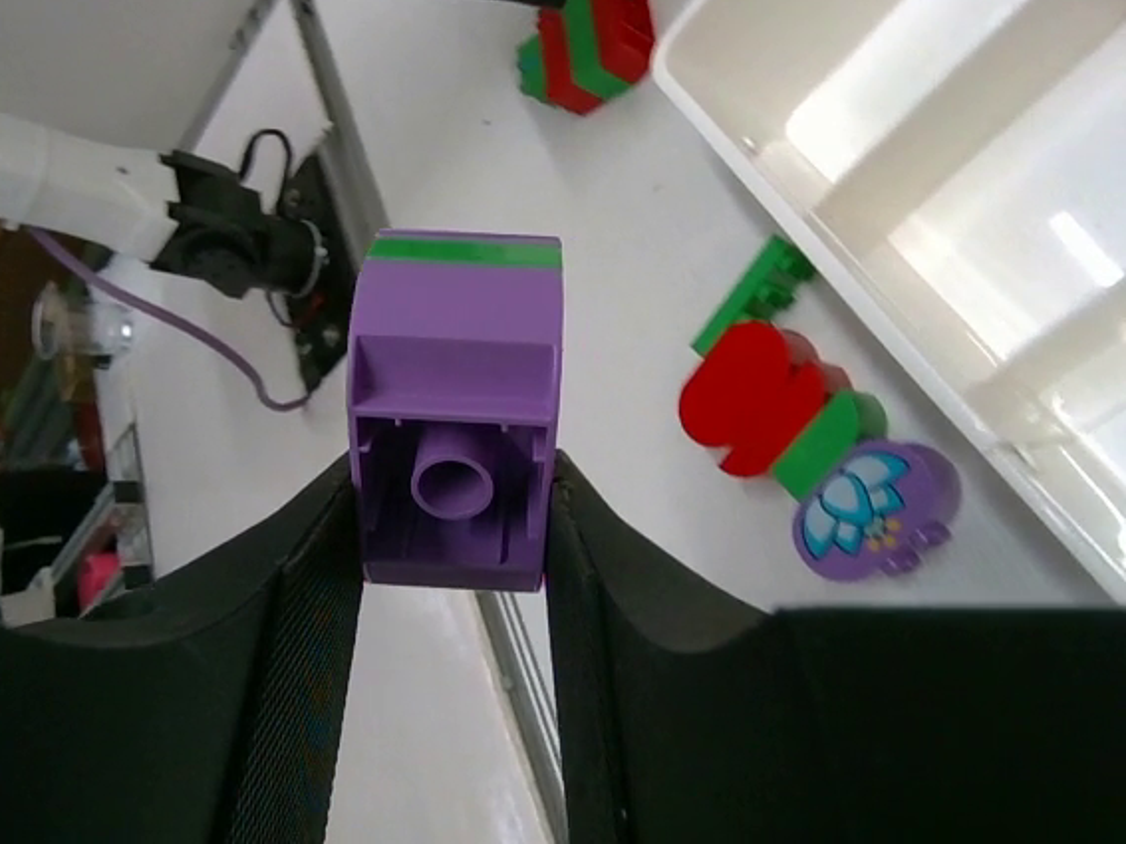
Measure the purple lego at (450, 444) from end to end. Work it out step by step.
Physical span ≈ 6.1 cm
Endpoints: (444, 587), (460, 234)
Apparent span = √((460 − 444)² + (587 − 234)²) = 353 px
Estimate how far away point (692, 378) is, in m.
0.365
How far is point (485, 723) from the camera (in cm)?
48.2
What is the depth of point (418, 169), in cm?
58.6
